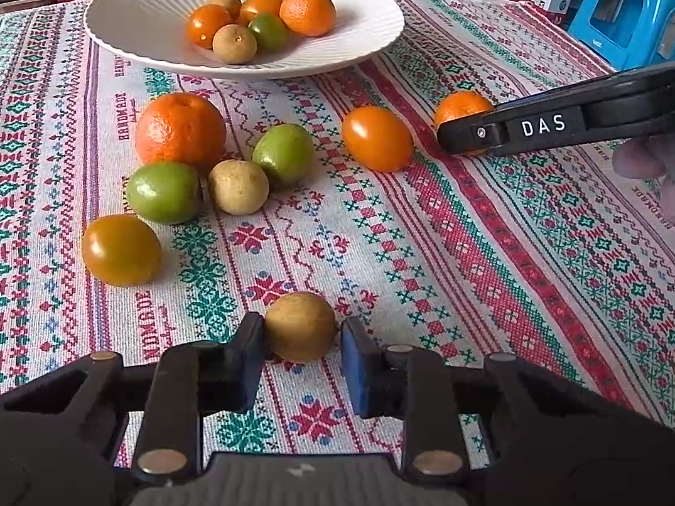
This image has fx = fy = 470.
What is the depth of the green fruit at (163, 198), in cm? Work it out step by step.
True span ≈ 2.6 cm
Edges: (163, 162), (163, 223)
Span in the image = 223 - 162 = 61 px
Depth = focal length · true span / span in the image = 470 · 2.6 / 61 = 20.0 cm
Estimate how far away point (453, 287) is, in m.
0.195
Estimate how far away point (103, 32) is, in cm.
24.7
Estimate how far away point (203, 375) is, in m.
0.101
